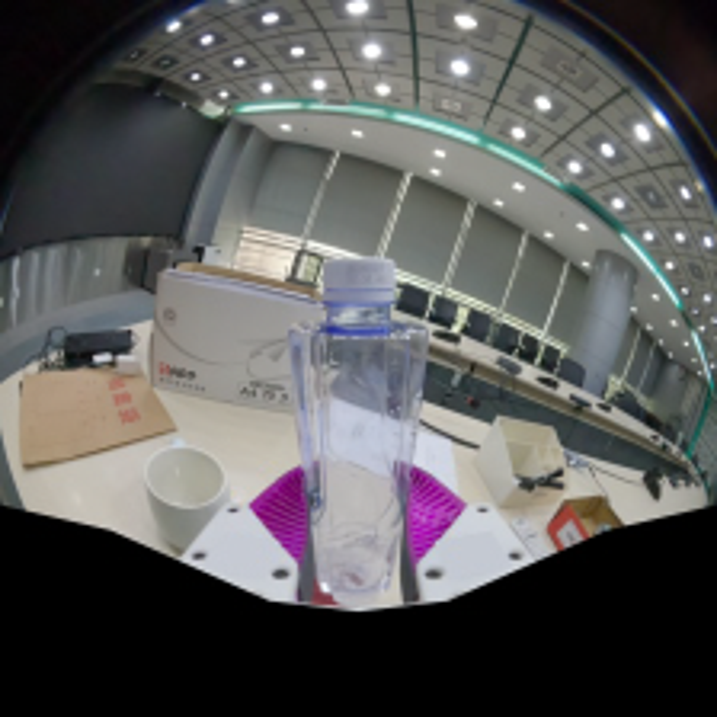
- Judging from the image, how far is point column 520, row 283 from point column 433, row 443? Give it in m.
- Close to 5.71 metres.
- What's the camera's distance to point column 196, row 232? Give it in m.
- About 3.62 metres.
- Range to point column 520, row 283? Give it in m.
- About 5.02 metres from the camera.
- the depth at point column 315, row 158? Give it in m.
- Its depth is about 4.27 metres.
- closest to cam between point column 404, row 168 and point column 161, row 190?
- Point column 161, row 190 is closer to the camera.
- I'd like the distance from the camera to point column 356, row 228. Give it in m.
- The camera is 4.78 metres from point column 356, row 228.
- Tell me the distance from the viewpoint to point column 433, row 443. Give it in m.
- The depth is 0.60 metres.
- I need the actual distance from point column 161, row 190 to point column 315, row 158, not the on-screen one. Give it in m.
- Estimated: 2.93 metres.
